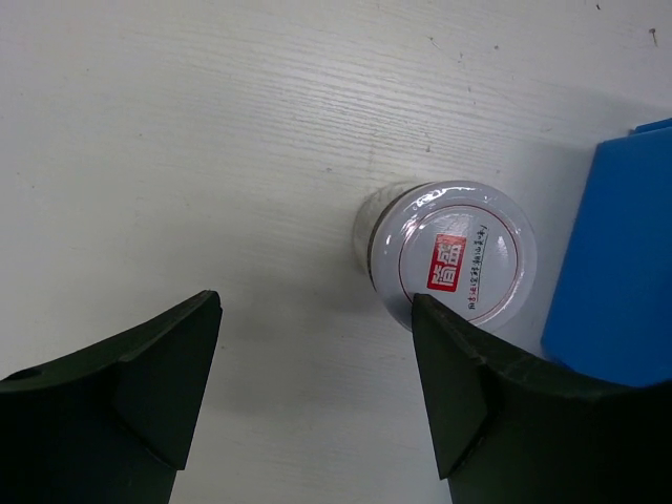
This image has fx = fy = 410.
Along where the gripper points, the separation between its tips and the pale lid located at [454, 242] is 1.7 cm.
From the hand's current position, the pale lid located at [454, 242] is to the right.
